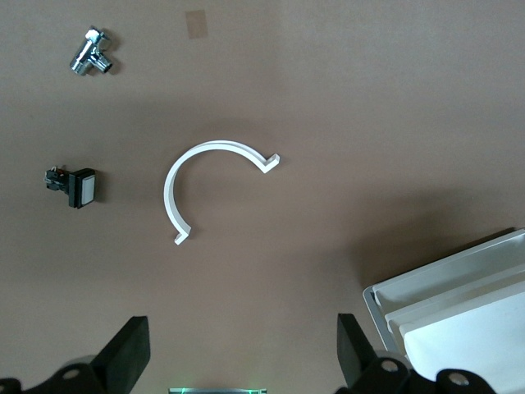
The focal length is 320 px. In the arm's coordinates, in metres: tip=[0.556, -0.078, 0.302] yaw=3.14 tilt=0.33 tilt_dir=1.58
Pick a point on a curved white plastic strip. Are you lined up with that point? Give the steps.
Curved white plastic strip: pixel (265, 164)
Going straight down, the gripper lands at: (255, 161)
Error right in the image ≈ 0.014 m
Error up in the image ≈ -0.006 m
Image right, in the arm's axes = (cos(yaw), sin(yaw)) = (cos(3.14), sin(3.14)) = (-1.000, 0.002)
Image up, in the arm's axes = (-sin(yaw), cos(yaw)) = (-0.002, -1.000)
Move = error right * image right + error up * image up = 0.014 * (-1.000, 0.002) + (-0.006) * (-0.002, -1.000) = (-0.014, 0.006) m
Goal = tip + move = (0.556, -0.078) + (-0.014, 0.006) = (0.542, -0.072) m
Distance to move = sqrt((-0.014)^2 + 0.006^2) = 0.015 m
Lined up (within 0.02 m)? 0.015 < 0.02, so yes
